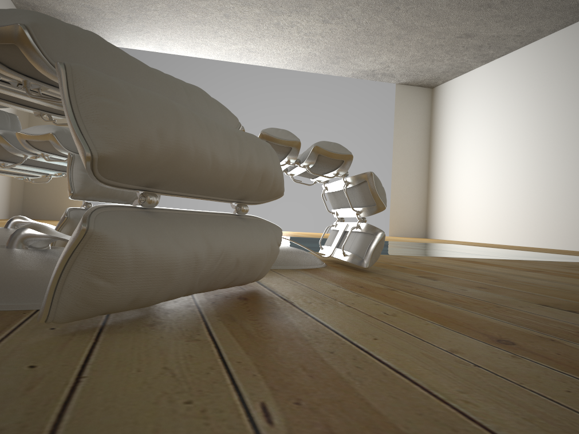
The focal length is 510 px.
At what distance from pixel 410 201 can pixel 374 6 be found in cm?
365

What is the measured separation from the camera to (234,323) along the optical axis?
2.21ft

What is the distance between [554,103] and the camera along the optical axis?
5.66m

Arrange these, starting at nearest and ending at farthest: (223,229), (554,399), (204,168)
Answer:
1. (554,399)
2. (204,168)
3. (223,229)

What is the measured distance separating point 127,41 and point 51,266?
6.69 metres

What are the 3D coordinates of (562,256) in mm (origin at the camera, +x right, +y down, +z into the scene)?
(1888, 274, 3514)

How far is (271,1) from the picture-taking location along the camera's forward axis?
528 cm

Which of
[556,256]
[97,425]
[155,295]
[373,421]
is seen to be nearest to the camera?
[97,425]

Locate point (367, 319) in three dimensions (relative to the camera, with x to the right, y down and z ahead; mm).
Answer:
(115, 151, 754)

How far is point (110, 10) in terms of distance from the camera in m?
5.73

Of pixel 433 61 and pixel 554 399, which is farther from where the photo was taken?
pixel 433 61

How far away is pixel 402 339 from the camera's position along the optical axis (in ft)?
2.06

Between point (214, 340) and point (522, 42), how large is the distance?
259 inches

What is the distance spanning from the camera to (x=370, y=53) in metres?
6.72

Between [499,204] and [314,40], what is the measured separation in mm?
3146

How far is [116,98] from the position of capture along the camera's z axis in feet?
1.86

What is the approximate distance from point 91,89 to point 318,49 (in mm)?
6494

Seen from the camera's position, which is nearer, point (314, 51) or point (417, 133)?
point (314, 51)

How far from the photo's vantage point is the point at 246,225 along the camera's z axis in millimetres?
907

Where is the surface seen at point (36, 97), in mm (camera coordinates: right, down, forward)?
(-348, -164, 694)

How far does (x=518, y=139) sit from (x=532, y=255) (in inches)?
124

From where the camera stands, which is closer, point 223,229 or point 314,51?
point 223,229

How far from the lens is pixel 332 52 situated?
22.2ft
